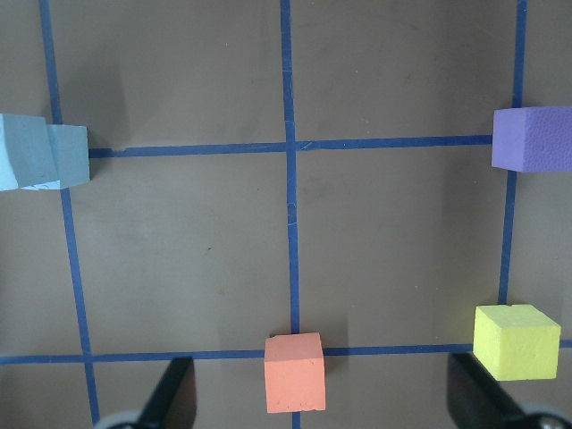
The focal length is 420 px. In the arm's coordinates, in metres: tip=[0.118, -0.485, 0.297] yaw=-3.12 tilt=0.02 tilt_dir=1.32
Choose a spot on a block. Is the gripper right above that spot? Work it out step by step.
Block: pixel (295, 375)
Going straight down, the gripper lands at: (300, 232)
Error right in the image: about -0.008 m
Error up in the image: about -0.140 m
Image right, in the arm's axes = (cos(yaw), sin(yaw)) = (cos(-3.12), sin(-3.12)) = (-1.000, -0.022)
Image up, in the arm's axes = (-sin(yaw), cos(yaw)) = (0.022, -1.000)
Move = error right * image right + error up * image up = -0.008 * (-1.000, -0.022) + (-0.140) * (0.022, -1.000) = (0.005, 0.140) m
Target = tip + move = (0.118, -0.485) + (0.005, 0.140) = (0.123, -0.345) m
Distance to move = sqrt(0.005^2 + 0.140^2) = 0.140 m
Lined up (within 0.02 m)? 0.140 >= 0.02, so no
